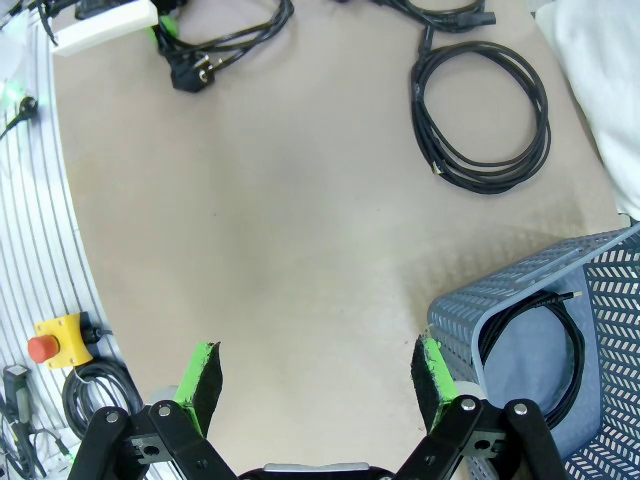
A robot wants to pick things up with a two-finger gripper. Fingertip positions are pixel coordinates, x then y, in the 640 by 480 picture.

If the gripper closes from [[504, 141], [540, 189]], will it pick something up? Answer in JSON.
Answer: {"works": true}

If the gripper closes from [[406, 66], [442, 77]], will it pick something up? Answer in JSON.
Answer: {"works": true}

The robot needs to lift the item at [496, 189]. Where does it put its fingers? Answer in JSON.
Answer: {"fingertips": [[508, 148], [533, 186]]}

